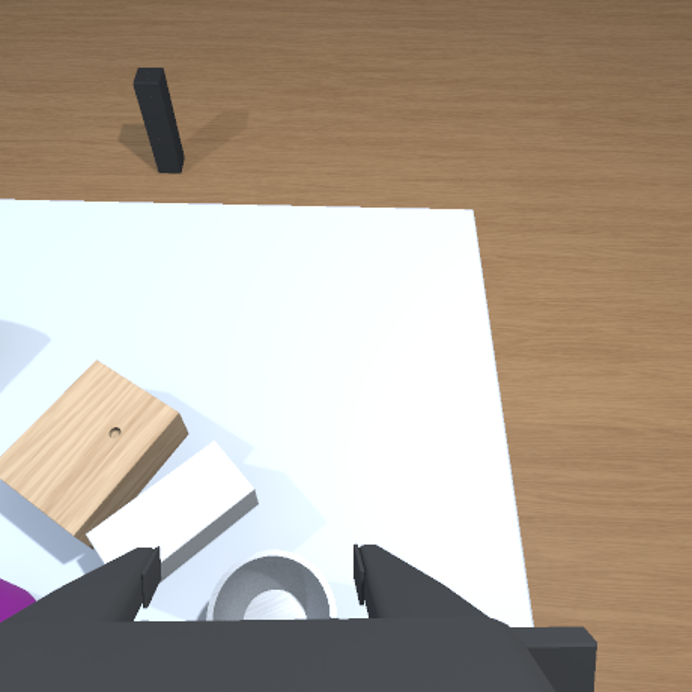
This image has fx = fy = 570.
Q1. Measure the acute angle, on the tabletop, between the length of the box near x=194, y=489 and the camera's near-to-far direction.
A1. 44 degrees.

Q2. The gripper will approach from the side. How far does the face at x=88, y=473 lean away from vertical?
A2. 90 degrees.

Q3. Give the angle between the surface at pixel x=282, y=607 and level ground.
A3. 0 degrees.

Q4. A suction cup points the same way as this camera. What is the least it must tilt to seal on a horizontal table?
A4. 33 degrees.

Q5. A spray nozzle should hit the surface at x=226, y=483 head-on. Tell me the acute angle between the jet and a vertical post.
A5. 0 degrees.

